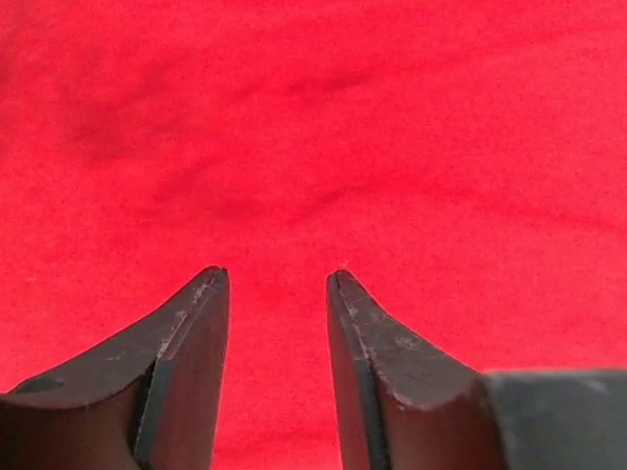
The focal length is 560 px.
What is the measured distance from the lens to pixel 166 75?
0.555 ft

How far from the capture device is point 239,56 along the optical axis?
17.0cm

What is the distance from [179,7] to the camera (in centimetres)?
16.1

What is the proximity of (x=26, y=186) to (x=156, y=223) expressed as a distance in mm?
43

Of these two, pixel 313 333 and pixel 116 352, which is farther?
pixel 313 333

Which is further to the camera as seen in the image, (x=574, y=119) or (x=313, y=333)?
(x=313, y=333)

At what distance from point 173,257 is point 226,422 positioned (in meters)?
0.081

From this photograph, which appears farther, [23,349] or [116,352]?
[23,349]

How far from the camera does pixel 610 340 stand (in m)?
0.253

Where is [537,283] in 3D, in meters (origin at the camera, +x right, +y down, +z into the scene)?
(0.092, 0.020, 0.231)

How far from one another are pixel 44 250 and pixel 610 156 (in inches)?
8.17

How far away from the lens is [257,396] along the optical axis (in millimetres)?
233

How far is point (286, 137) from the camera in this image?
185 mm

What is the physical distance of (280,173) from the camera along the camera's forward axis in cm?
19.1

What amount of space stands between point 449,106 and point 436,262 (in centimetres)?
6.1

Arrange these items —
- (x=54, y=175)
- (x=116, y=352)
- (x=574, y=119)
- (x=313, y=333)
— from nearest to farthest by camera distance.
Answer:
(x=116, y=352) → (x=54, y=175) → (x=574, y=119) → (x=313, y=333)

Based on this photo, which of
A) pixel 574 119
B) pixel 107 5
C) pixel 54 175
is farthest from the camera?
pixel 574 119

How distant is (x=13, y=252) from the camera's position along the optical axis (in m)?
0.187

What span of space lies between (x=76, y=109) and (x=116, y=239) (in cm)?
4.6

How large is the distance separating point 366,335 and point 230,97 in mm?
101

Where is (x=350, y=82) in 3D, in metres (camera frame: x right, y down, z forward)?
(0.012, -0.050, 0.180)

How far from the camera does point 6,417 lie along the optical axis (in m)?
0.061

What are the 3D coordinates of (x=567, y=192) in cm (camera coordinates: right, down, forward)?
(9.7, -1.6, 21.4)
